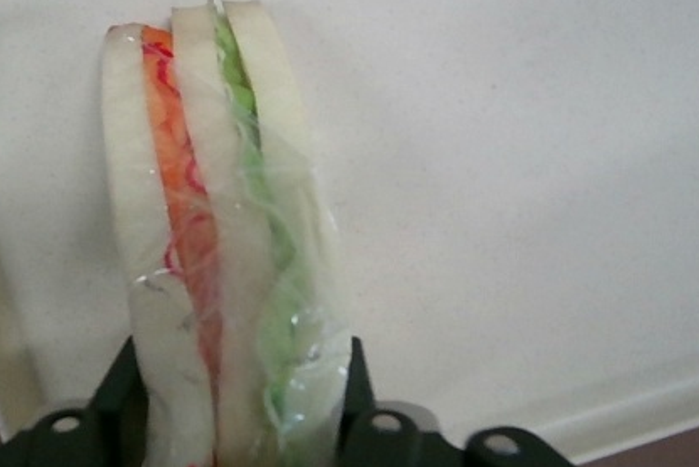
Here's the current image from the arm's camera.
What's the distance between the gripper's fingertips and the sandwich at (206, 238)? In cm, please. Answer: 5.1
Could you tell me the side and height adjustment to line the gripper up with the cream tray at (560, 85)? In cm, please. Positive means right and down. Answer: (9.9, -6.8)
